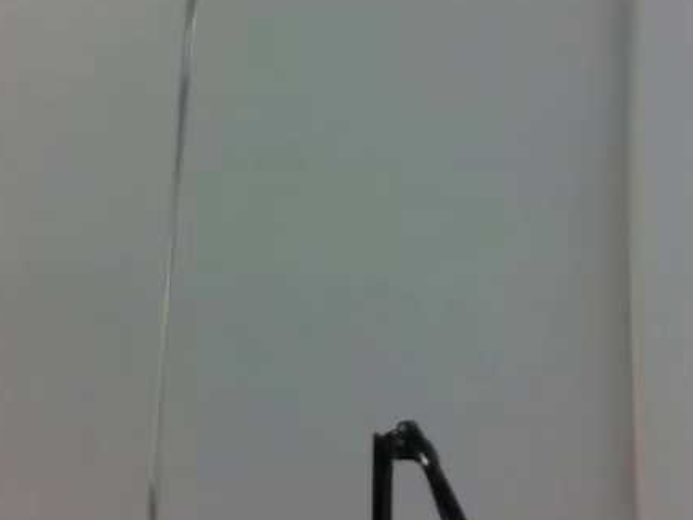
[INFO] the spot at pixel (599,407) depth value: 66.8 centimeters.
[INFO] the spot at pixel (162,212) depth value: 60.3 centimeters.
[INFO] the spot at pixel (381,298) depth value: 63.6 centimeters.
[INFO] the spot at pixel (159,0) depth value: 61.7 centimeters.
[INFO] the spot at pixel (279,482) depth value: 60.5 centimeters.
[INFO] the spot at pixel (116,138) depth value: 60.0 centimeters.
